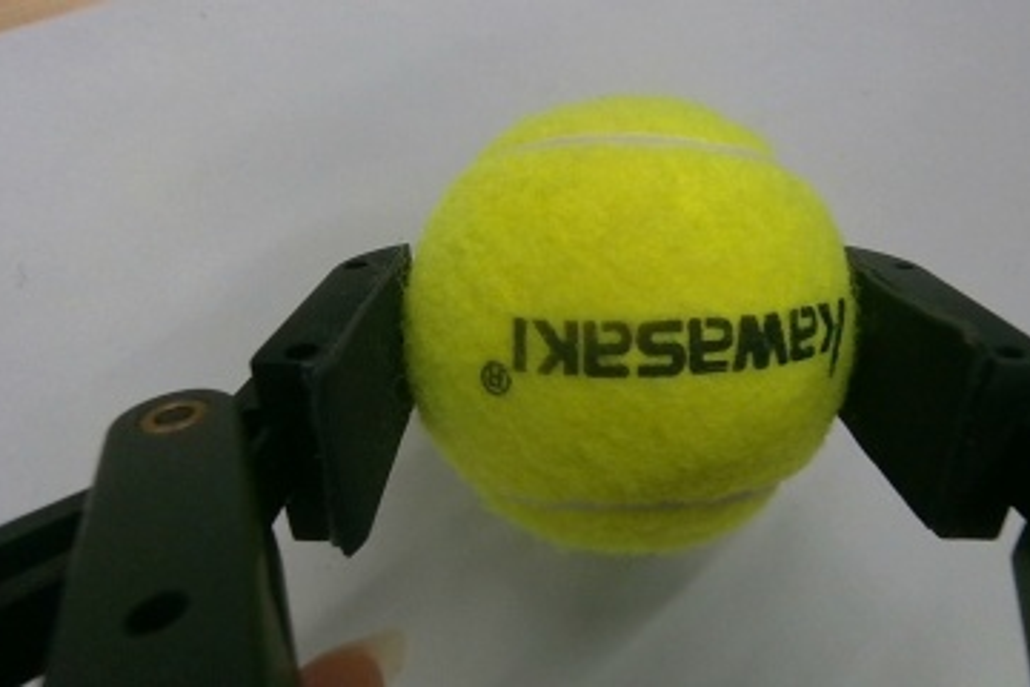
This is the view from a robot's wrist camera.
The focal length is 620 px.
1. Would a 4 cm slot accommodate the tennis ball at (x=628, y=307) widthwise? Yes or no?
no
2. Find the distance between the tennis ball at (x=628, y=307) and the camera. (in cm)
6.1
